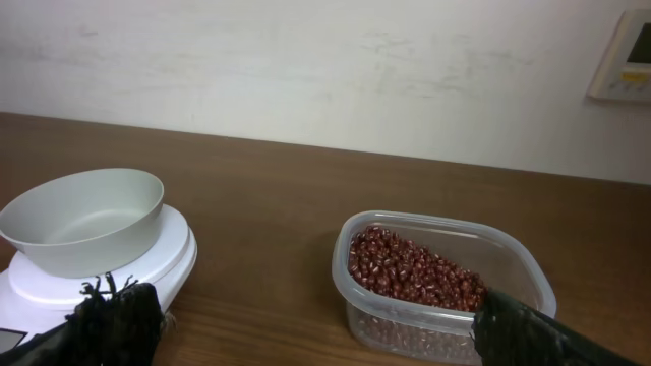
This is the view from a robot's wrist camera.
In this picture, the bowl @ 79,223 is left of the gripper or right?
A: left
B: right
A
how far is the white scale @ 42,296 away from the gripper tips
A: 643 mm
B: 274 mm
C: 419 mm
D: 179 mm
B
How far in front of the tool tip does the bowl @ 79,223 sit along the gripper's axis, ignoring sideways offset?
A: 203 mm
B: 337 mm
A
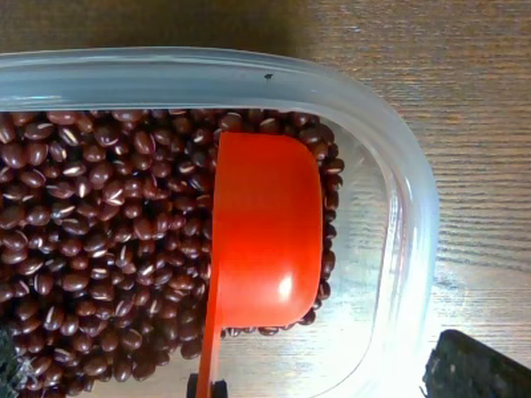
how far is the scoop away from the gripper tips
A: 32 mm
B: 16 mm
A
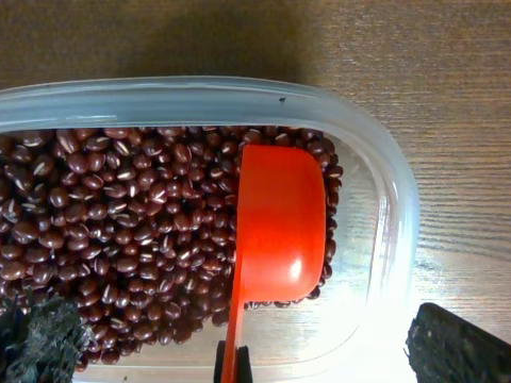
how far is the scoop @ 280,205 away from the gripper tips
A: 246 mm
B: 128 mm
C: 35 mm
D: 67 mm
C
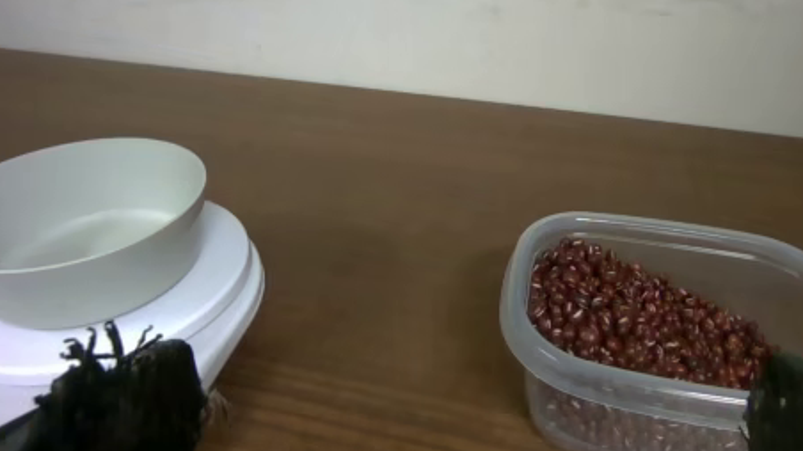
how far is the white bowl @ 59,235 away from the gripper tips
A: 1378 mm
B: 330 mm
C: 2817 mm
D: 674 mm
B
